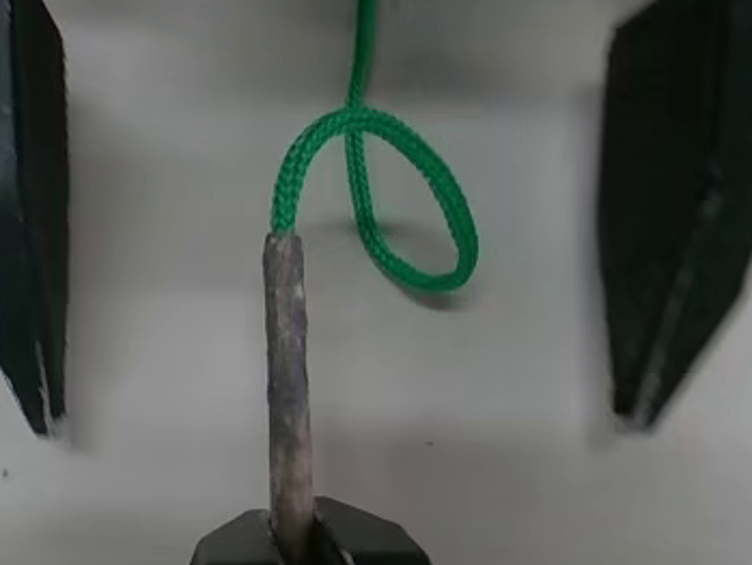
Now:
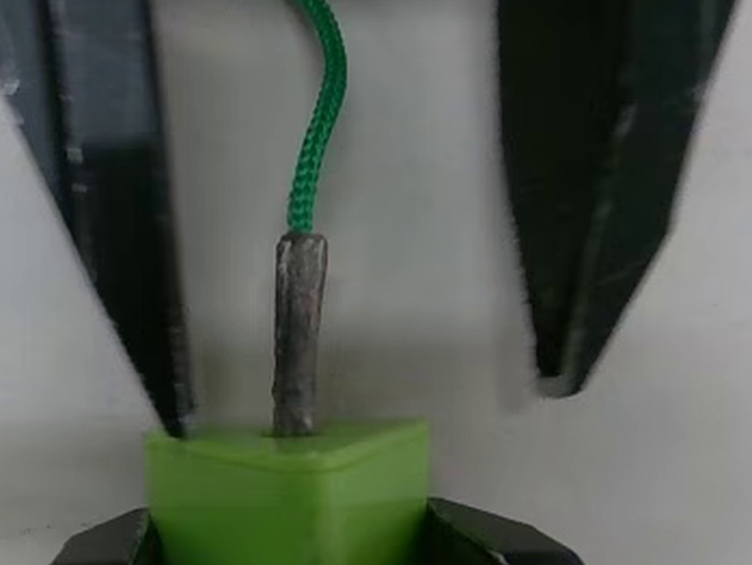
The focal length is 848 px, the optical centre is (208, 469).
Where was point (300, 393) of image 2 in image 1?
moved
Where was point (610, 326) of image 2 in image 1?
on the gripper
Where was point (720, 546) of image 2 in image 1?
out of view
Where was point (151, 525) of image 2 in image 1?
on the gripper
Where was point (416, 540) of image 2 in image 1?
on the gripper
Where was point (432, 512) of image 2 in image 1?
on the gripper
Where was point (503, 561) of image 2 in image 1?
on the gripper
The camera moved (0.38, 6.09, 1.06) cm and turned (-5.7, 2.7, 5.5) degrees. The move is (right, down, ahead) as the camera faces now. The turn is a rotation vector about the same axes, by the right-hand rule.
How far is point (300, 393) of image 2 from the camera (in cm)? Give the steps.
Same point in image 1: it moved, so can't triangulate
Depth ≈ 9.2 cm
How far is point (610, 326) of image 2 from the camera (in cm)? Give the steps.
Same point in image 1: it moves with the camera, so can't triangulate
Depth ≈ 8.0 cm
